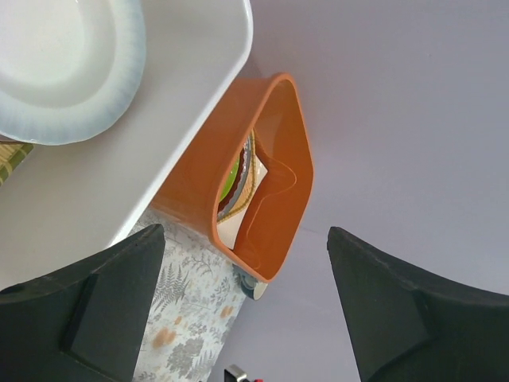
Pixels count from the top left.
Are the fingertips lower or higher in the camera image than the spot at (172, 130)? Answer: Lower
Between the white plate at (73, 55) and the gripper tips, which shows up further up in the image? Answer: The white plate at (73, 55)
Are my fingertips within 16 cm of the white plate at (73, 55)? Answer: Nope
